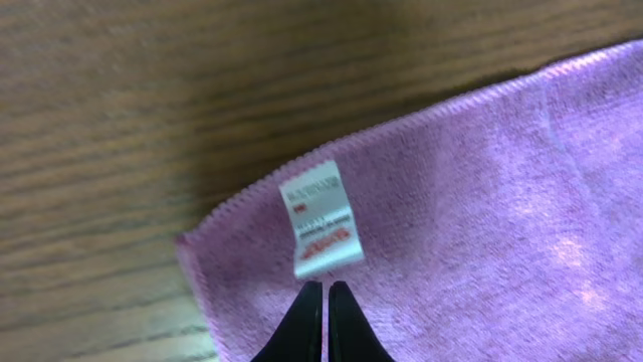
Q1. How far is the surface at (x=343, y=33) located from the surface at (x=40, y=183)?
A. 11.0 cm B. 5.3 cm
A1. A

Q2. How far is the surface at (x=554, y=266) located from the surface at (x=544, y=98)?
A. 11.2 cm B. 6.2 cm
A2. B

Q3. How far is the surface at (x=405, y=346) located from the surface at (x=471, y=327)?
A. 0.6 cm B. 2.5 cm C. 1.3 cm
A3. B

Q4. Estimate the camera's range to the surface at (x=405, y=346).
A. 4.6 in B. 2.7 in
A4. A

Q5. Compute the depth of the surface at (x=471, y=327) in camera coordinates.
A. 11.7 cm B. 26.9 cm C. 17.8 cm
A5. A

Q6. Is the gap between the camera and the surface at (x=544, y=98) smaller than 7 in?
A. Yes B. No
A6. A

